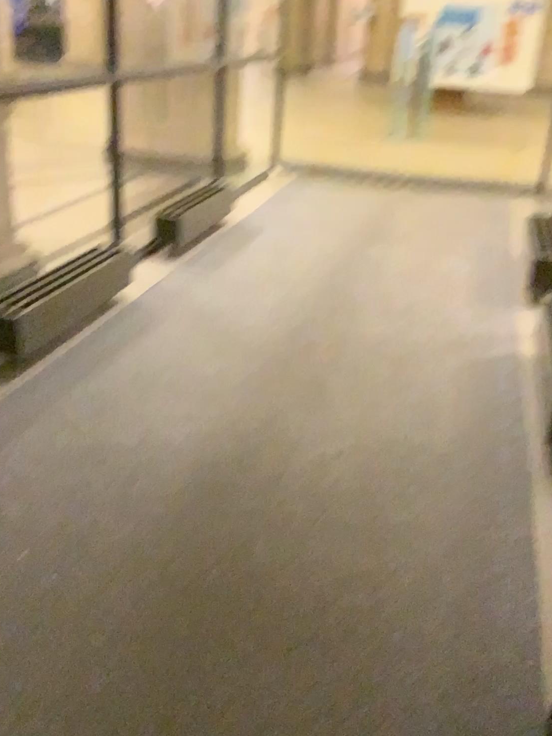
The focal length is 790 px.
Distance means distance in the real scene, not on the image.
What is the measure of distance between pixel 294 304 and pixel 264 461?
1.77 metres

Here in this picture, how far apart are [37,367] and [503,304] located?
2.77m

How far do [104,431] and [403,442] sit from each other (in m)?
1.18

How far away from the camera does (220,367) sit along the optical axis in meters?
3.73

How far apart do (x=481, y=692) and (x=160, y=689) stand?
807 millimetres

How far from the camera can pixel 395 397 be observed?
3.55 m

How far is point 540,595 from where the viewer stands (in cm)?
236

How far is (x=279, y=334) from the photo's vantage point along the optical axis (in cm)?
416

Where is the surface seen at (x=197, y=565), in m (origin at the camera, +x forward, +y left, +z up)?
(2.40, 0.24, -0.60)

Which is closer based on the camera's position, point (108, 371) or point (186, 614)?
point (186, 614)

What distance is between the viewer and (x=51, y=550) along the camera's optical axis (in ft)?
7.90

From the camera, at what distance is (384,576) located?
241cm

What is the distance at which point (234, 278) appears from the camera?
16.2 ft

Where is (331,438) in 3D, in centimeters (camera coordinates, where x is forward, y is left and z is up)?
(317, -22, -28)

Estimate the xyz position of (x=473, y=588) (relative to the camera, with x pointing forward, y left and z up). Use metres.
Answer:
(2.38, -0.59, -0.66)

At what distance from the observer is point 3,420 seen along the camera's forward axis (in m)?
3.13

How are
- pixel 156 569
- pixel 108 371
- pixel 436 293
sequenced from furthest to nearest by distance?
1. pixel 436 293
2. pixel 108 371
3. pixel 156 569

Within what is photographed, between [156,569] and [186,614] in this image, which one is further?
[156,569]

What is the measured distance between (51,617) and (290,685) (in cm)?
67

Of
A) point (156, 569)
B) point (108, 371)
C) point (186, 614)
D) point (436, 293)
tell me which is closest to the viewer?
point (186, 614)

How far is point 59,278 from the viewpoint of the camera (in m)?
3.95

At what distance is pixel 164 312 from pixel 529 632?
2.73 m
